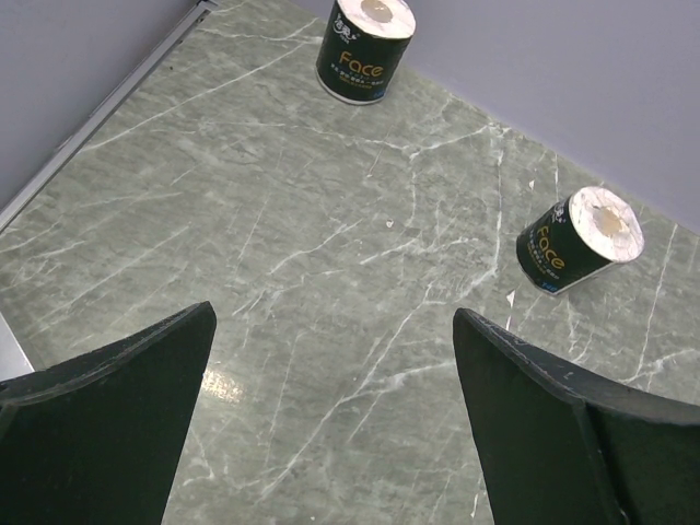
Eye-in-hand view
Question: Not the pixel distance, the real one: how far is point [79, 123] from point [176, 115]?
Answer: 9.8 cm

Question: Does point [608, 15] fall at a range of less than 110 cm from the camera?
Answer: Yes

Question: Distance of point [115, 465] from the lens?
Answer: 9.1 cm

